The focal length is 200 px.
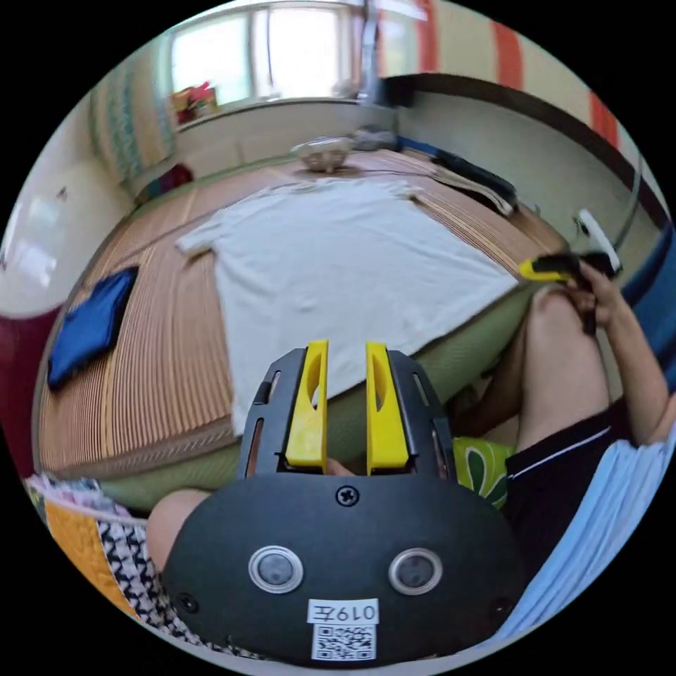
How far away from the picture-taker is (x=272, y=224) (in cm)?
58.6

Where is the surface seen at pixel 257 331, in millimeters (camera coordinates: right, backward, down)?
(-173, -389, -26)

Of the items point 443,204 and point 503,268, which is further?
point 443,204

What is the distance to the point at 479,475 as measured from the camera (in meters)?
0.41

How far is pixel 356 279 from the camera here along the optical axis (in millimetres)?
478

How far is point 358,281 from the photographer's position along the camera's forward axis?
476 millimetres

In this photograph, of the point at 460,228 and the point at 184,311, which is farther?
the point at 460,228

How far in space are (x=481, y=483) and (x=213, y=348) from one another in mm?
778

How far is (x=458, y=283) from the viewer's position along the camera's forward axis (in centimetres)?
49.5

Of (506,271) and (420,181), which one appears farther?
(420,181)

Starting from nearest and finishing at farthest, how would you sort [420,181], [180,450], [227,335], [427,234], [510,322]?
1. [180,450]
2. [227,335]
3. [510,322]
4. [427,234]
5. [420,181]

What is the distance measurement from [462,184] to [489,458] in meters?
1.46

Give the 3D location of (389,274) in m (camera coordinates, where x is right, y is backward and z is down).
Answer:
(0.127, -0.494, -0.180)

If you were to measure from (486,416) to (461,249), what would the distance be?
69.8 centimetres

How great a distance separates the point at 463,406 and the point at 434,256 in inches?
34.74

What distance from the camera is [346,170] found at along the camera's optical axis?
1053mm

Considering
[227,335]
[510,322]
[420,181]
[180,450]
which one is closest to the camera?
[180,450]

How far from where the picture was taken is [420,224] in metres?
0.63

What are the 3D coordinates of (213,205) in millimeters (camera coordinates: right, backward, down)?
(-683, -781, -738)

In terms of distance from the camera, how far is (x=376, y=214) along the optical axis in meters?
0.64

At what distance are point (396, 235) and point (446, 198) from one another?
624 mm

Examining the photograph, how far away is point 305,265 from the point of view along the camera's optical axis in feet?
1.60

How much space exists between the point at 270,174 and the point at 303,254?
1162mm
